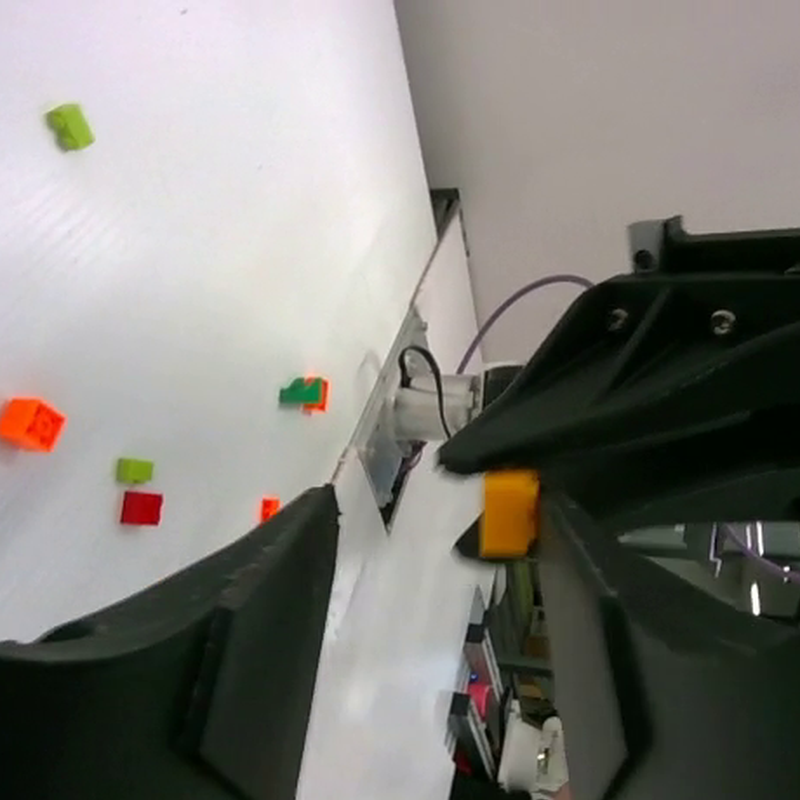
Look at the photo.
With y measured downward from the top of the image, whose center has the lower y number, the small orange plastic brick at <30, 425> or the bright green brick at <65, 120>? The bright green brick.
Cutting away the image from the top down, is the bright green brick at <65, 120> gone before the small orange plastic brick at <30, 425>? Yes.
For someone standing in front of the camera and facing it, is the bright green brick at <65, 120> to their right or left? Right.
